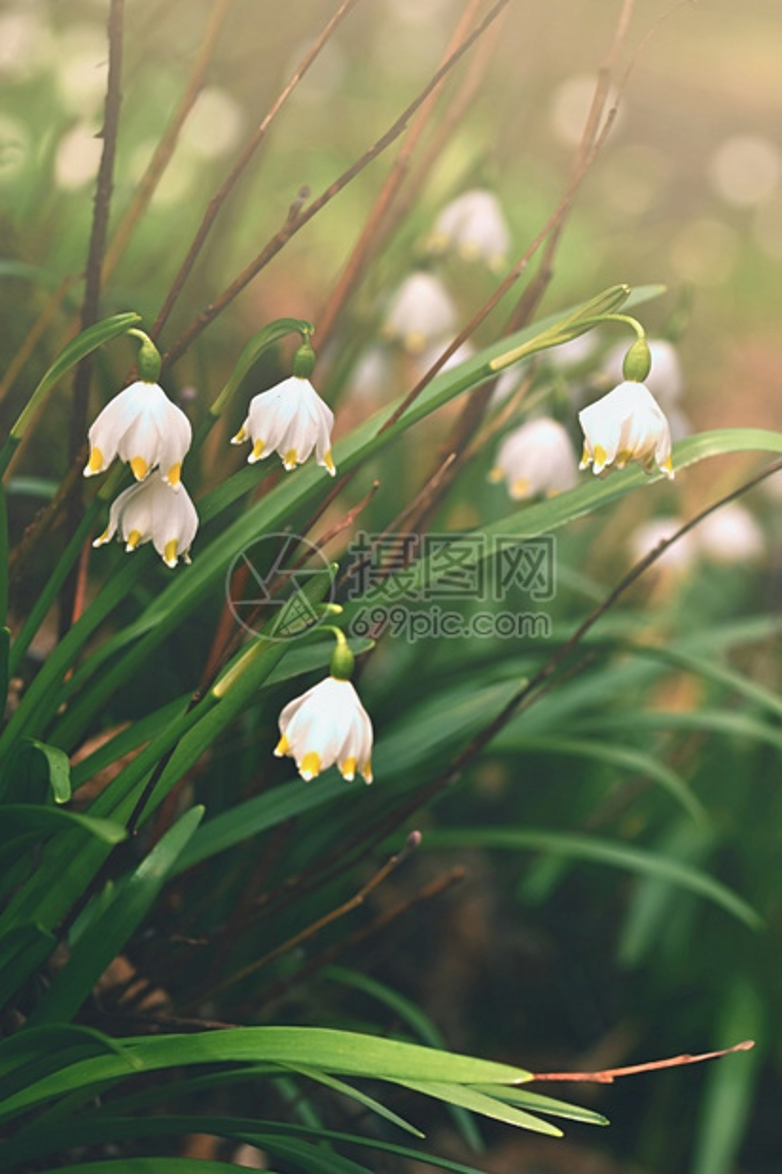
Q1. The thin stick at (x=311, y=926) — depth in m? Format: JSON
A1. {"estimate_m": 0.424}

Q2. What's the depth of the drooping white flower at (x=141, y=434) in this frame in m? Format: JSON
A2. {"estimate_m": 0.369}

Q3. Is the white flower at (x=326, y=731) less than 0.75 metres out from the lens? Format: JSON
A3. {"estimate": true}

